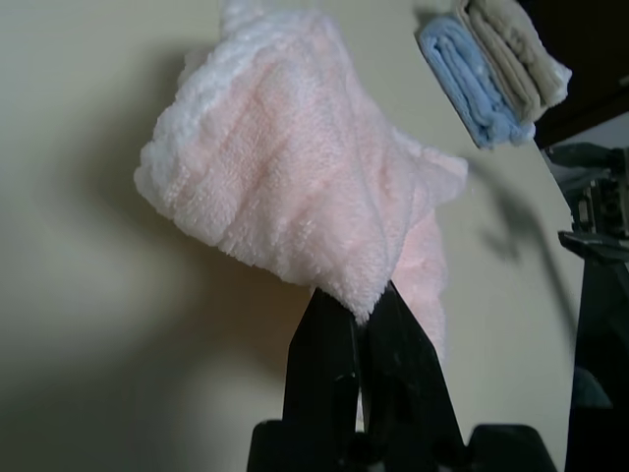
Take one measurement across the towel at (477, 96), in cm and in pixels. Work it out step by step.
Real span ≈ 15.5 cm
Edge pixels: (427, 24), (508, 140)
Apparent span = √((508 − 427)² + (140 − 24)²) = 141 px
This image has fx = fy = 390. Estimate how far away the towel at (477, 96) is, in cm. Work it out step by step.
Distance = focal length × real span / apparent span = 390 × 15.5 / 141 = 42.9 cm
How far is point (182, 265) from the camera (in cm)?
13.7
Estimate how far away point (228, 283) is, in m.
0.15
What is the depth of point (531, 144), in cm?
66.2
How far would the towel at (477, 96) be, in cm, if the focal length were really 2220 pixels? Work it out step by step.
Distance = focal length × real span / apparent span = 2220 × 15.5 / 141 = 244.0 cm
